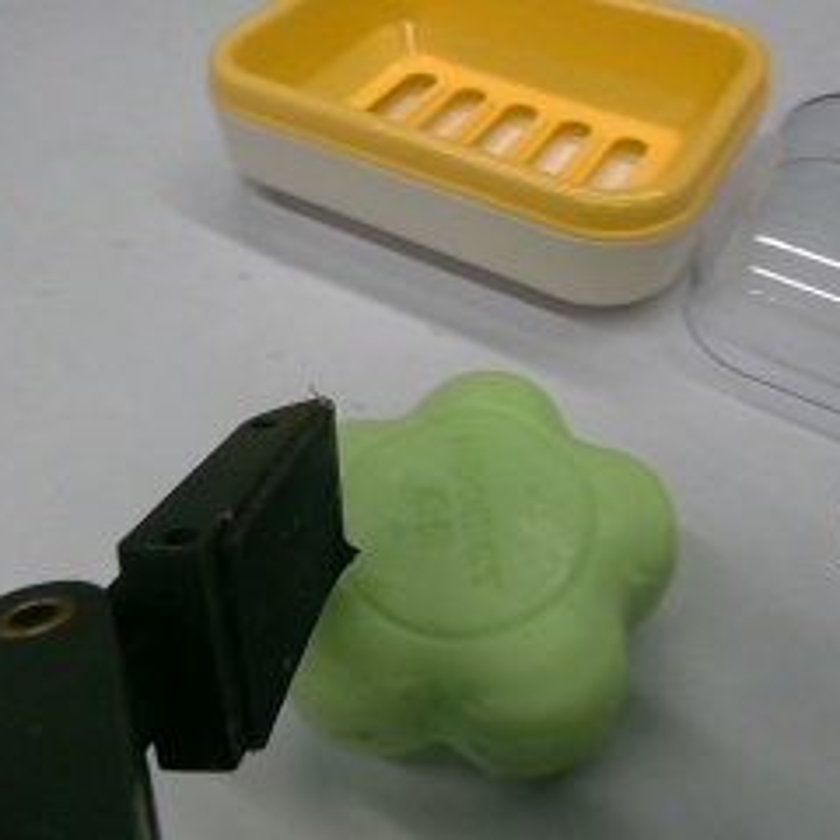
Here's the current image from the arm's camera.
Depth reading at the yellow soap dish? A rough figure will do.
The yellow soap dish appears at a camera distance of 22 cm.
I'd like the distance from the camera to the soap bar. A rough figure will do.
In camera coordinates, the soap bar has a depth of 11 cm.
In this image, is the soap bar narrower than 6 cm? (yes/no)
yes
